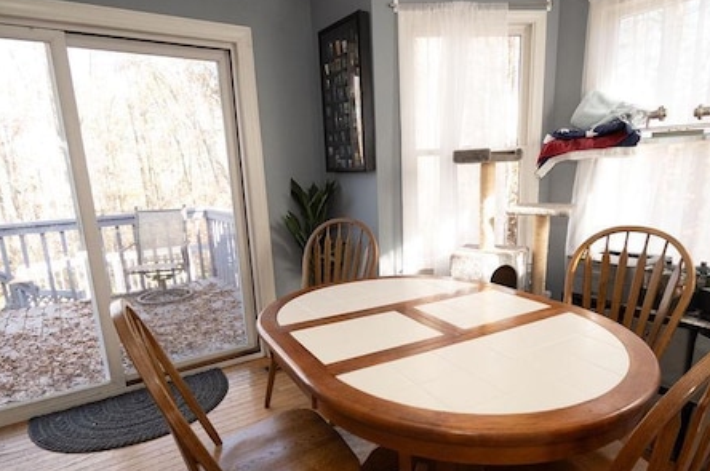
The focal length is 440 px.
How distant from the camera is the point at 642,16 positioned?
235 centimetres

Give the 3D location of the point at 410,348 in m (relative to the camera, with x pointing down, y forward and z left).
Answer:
(0.33, 1.23, -0.16)

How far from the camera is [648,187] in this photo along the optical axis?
7.60 feet

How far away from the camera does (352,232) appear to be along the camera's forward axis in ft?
9.39

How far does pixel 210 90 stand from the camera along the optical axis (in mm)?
2946

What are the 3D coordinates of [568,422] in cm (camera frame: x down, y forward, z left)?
(38, 83, -43)

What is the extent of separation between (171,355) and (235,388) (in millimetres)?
703

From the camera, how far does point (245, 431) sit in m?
1.41

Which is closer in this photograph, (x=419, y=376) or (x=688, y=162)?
(x=419, y=376)

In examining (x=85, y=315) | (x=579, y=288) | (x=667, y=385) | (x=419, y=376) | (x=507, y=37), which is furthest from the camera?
(x=85, y=315)

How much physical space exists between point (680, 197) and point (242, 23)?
2669 mm

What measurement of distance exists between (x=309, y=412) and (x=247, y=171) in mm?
1850

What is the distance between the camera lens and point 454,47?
2619 millimetres

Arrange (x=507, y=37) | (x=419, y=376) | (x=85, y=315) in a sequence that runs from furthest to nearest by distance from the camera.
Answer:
(x=85, y=315), (x=507, y=37), (x=419, y=376)

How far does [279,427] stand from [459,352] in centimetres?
66

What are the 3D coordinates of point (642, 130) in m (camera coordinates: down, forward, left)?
(-0.52, 2.18, -1.44)

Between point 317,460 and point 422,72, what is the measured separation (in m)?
2.22

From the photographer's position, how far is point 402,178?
8.80ft

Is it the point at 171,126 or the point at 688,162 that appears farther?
the point at 171,126

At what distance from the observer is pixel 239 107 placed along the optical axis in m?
2.90

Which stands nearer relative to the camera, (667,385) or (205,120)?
(667,385)

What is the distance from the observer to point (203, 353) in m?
3.05

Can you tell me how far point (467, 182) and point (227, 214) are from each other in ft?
5.41
